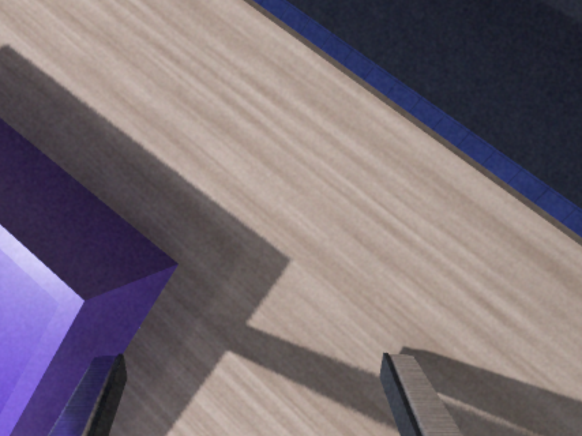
How far into the scene is the point at (229,333), counting from the camera? Round it. Reply in plain English.
The point at (229,333) sits about 0.16 metres away.
Which of the point at (393,338) and the point at (379,63) is at the greater distance from the camera? Reply in plain English.
I'd go with the point at (379,63).
So is the point at (402,149) further from the camera than 0.08 metres, would you say? (Y/N)
Y
In this picture, how far from the camera is the point at (496,139)? Round it. Reply in plain English.
It's roughly 0.73 metres from the lens.
How far back from the point at (397,232) is the point at (394,48) along the optical axis? Round it. Reply in plain English.
The point at (394,48) is farther by 0.49 metres.
What's the spatial distance between the point at (393,338) and the point at (496,139)? Round it. Reply in plain English.
Around 0.67 metres.
Using depth, how far is the point at (379,63) from the point at (402,149)? Round it. Reply in plain English.
approx 0.72 metres
